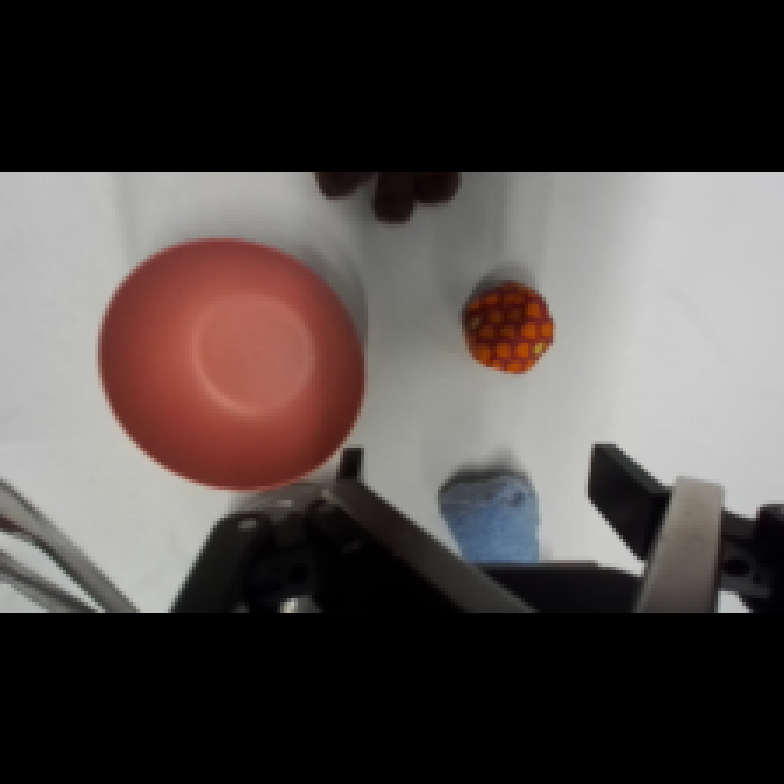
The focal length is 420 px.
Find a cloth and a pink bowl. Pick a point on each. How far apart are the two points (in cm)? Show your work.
Cloth: pixel (495, 519), depth ≈ 33.9 cm
Pink bowl: pixel (229, 362), depth ≈ 33.4 cm
Difference across the image ≈ 24.6 cm
Depth difference = 33.9 − 33.4 = 0.5 cm
Total distance = √(difference across the image² + depth difference²) = √(24.6² + 0.5²) = 24.6 cm
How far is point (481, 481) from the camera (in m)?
0.382
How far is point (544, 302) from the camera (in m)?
0.290
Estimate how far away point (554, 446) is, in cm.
37.5
